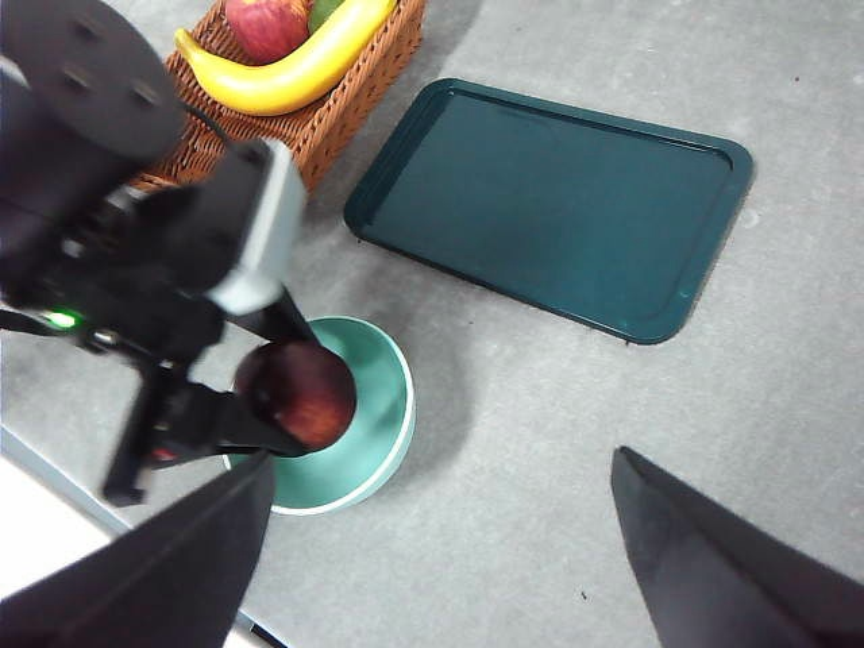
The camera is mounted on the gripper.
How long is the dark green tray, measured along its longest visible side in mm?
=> 268
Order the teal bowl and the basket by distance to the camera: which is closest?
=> teal bowl
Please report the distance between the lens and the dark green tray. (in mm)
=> 426
